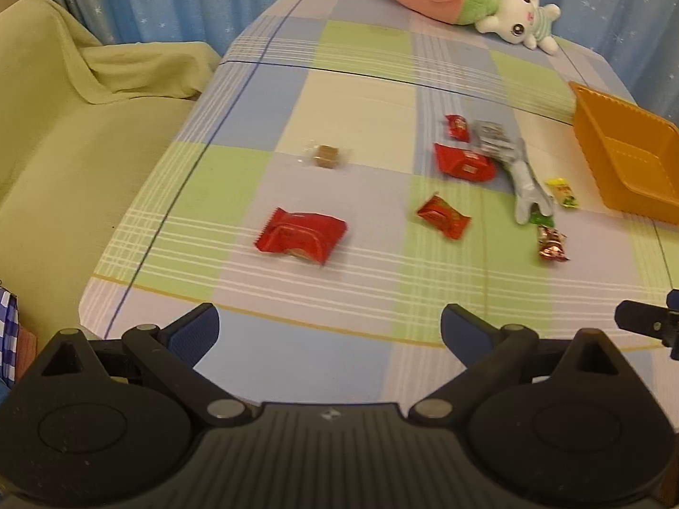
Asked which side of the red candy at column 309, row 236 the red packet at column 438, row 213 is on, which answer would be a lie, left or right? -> left
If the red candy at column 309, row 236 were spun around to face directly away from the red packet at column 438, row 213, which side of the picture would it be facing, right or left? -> left
